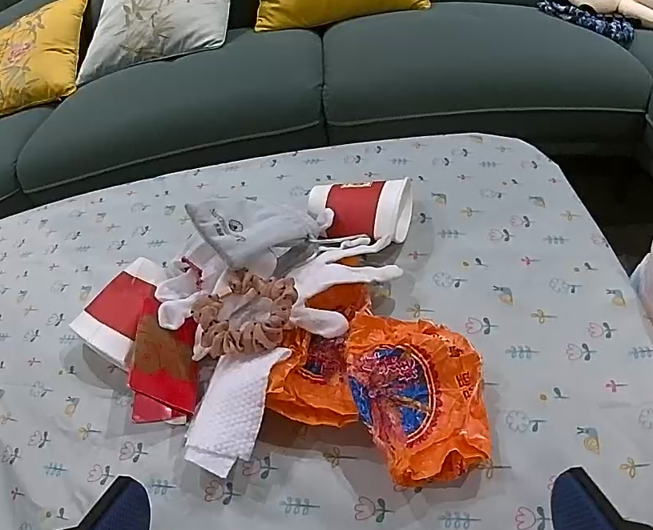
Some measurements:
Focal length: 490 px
The actual distance between the spot at pixel column 99, row 478 and the spot at pixel column 530, row 218 is close to 43.0cm.
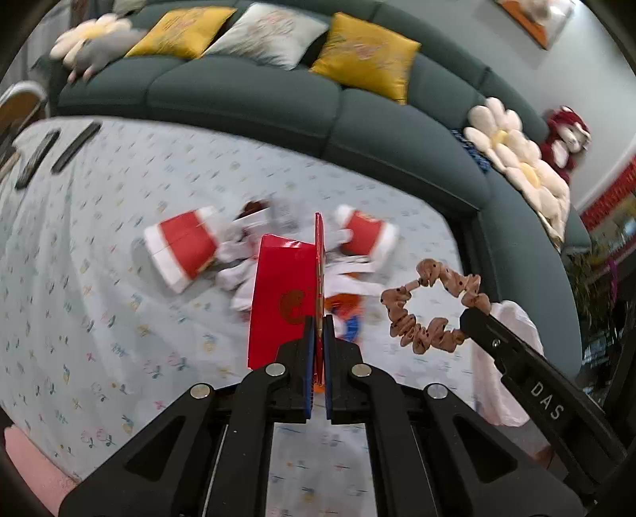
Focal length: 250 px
The actual distance between the spot at pixel column 387, row 266 and the spot at pixel column 309, row 354 is close to 28.2cm.
